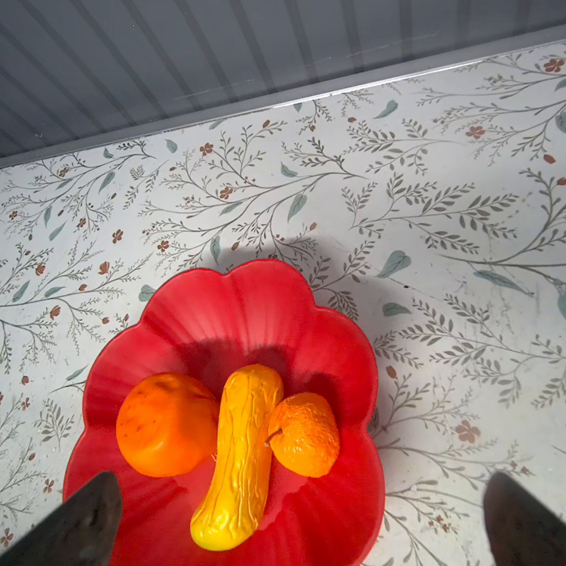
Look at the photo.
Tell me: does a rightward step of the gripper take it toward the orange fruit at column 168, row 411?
no

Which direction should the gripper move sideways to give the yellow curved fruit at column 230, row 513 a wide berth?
right

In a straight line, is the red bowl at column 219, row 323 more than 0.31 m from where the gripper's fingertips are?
no

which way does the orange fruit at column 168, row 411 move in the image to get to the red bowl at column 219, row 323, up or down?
up

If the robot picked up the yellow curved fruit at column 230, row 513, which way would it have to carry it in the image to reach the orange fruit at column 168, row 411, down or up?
up

